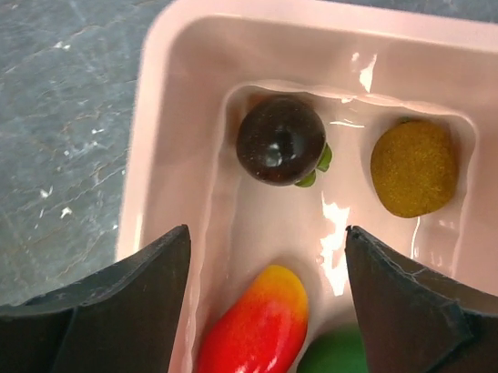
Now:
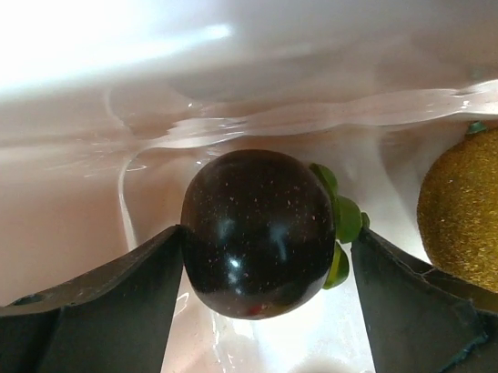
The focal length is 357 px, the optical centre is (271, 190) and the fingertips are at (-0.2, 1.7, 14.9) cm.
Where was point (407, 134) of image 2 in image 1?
[372, 114]
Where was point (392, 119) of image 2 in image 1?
[369, 100]
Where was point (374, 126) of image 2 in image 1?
[360, 102]
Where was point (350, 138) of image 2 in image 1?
[344, 107]
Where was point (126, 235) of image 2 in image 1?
[219, 128]
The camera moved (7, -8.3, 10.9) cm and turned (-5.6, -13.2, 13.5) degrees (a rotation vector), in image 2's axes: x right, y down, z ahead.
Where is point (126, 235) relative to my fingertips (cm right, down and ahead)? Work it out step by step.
Match in image 1: (219, 128)
Lens distortion: small
With the camera's turn undone = (219, 128) rotated by (5.6, 13.2, -13.5) degrees = (283, 97)
Shift in x = 283 - 126 = 157 px
Pixels from centre = 283 - 271 = 12 px
Depth = (focal length * move right - pixels from centre * move ahead) / shift = (357 * 7 - 12 * 10.9) / 157 = (2499 - 130.8) / 157 = 2368.2 / 157 = 15.1 cm
Right of the camera = (x - centre x) * depth / focal length = (126 - 271) * 15.1 / 357 = -6.1 cm
Down from the camera = (y - centre y) * depth / focal length = (235 - 190) * 15.1 / 357 = 1.9 cm
From the fingertips = (right, down, depth) - fingertips = (-6.1, 1.9, 15.1) - (-0.2, 1.7, 14.9) = (-5.9, 0.2, 0.2) cm
Would closing now pinch that exact spot? no
